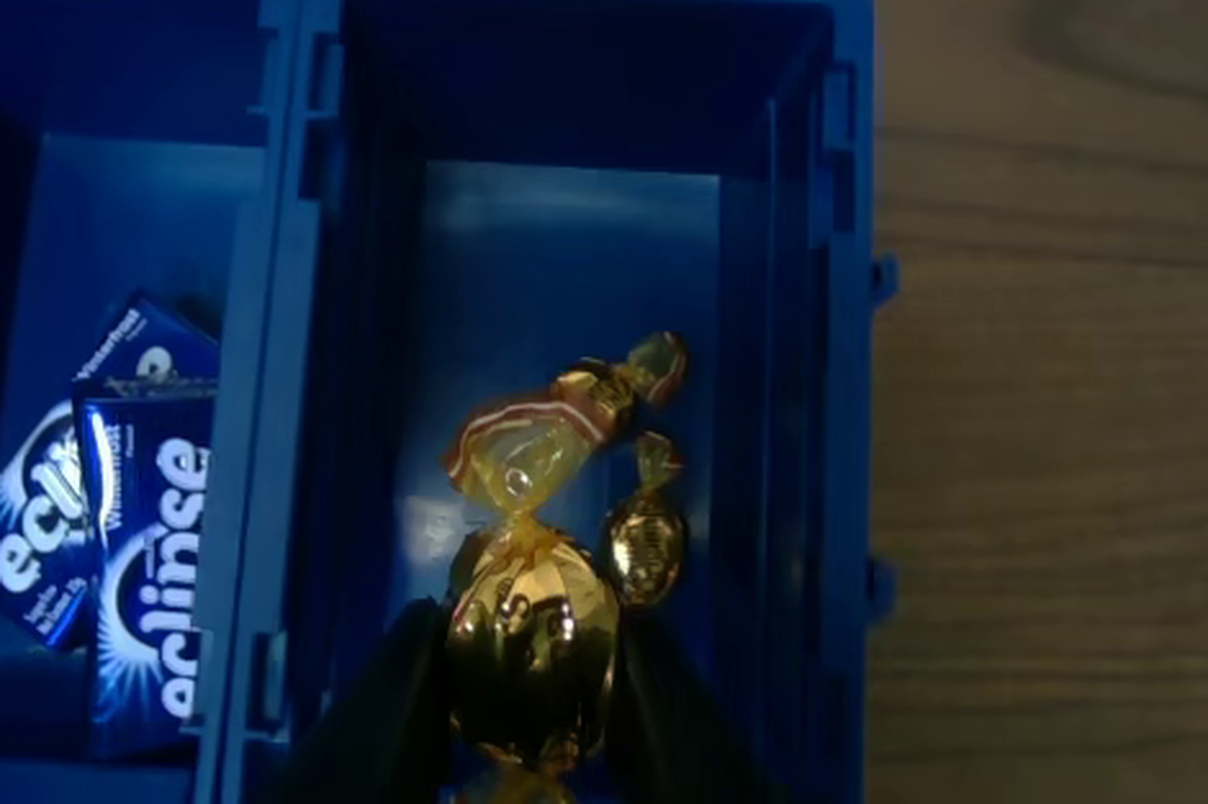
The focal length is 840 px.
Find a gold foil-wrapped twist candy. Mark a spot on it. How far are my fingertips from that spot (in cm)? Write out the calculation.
Where the fingertips would meet: at (548, 608), depth ≈ 9.9 cm
Gold foil-wrapped twist candy: at (643, 538), depth ≈ 19.2 cm
Ahead = object depth - fingertip depth = 19.2 - 9.9 = 9.3 cm
Right of the fingertips ≈ 2.2 cm
Down from the fingertips ≈ 1.2 cm
Total distance = sqrt(ahead^2 + right^2 + down^2) = sqrt(9.3^2 + 2.2^2 + 1.2^2) = 9.6 cm
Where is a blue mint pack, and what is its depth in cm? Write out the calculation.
Pixel: (147, 419)
Edges: (145, 381), (145, 751)
Span in the image = 751 - 381 = 370 px
Physical span ≈ 7.6 cm
Distance from the camera = focal length * physical span / span in the image = 840 * 7.6 / 370 = 17.3 cm
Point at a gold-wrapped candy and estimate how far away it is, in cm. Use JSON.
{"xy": [535, 615], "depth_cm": 8.5}
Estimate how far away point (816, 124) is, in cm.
14.9
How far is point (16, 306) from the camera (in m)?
0.214
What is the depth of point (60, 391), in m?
0.211
